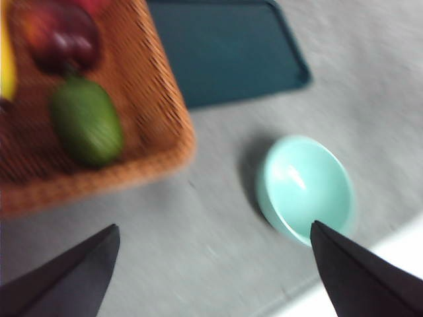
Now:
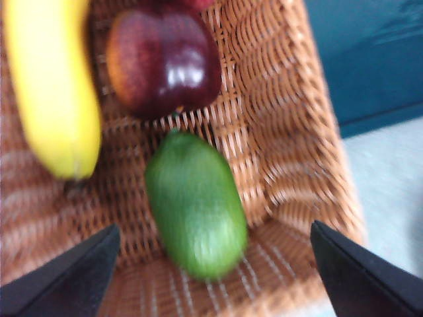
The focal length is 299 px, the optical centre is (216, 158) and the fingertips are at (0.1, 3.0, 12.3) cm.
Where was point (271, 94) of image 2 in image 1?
[138, 67]
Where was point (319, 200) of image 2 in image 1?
[168, 120]
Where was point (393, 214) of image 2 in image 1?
[225, 156]
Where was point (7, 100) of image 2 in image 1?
out of view
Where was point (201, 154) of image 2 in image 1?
[90, 85]
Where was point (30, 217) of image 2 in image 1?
out of view
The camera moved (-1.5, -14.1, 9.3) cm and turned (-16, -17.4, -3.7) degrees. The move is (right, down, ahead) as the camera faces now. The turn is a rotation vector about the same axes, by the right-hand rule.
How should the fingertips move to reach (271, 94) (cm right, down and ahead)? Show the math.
In image 1: (138, 67)
Lens distortion: small
Without the rotation = (138, 67) rotated by (16, 17.4, 3.7) degrees = (236, -34)
Parallax in y = -34 - 94 = -128 px
Pixels from centre = -34 - 158 = -192 px
Depth = (focal length * move down - pixels from centre * move ahead) / parallax = (299 * (-14.1) - (-192) * 9.3) / (-128) = (-4215.9 - (-1785.6)) / (-128) = -2430.3 / (-128) = 19.0 cm
Right of the camera = (x - centre x) * depth / focal length = (271 - 216) * 19.0 / 299 = 3.5 cm
Down from the camera = (y - centre y) * depth / focal length = (94 - 158) * 19.0 / 299 = -4.1 cm
Offset = (right, down, depth) - fingertips = (3.5, -4.1, 19.0) - (0.1, 3.0, 12.3) = (3.4, -7.1, 6.7) cm
Between the fingers? no
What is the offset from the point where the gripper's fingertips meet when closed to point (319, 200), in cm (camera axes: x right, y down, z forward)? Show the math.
In image 1: (168, 120)
Lens distortion: small
Without the rotation = (168, 120) rotated by (16, 17.4, 3.7) degrees = (266, 29)
Parallax in y = 29 - 200 = -171 px
Pixels from centre = 29 - 158 = -129 px
Depth = (focal length * move down - pixels from centre * move ahead) / parallax = (299 * (-14.1) - (-129) * 9.3) / (-171) = (-4215.9 - (-1199.7)) / (-171) = -3016.2 / (-171) = 17.6 cm
Right of the camera = (x - centre x) * depth / focal length = (319 - 216) * 17.6 / 299 = 6.1 cm
Down from the camera = (y - centre y) * depth / focal length = (200 - 158) * 17.6 / 299 = 2.5 cm
Offset = (right, down, depth) - fingertips = (6.1, 2.5, 17.6) - (0.1, 3.0, 12.3) = (6.0, -0.5, 5.3) cm
Between the fingers? no
